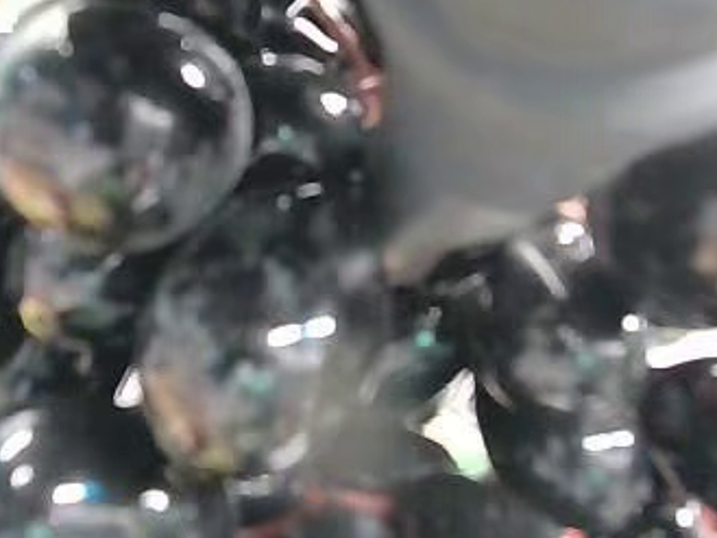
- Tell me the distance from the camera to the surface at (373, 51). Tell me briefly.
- Approximately 8.8 centimetres.
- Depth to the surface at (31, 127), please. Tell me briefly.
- The surface at (31, 127) sits about 6.2 centimetres away.
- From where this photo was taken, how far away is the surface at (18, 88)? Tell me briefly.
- It's about 6.2 centimetres away.
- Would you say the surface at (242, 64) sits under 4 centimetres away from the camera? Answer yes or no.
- No.
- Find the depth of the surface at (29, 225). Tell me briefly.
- Maybe 7.6 centimetres.
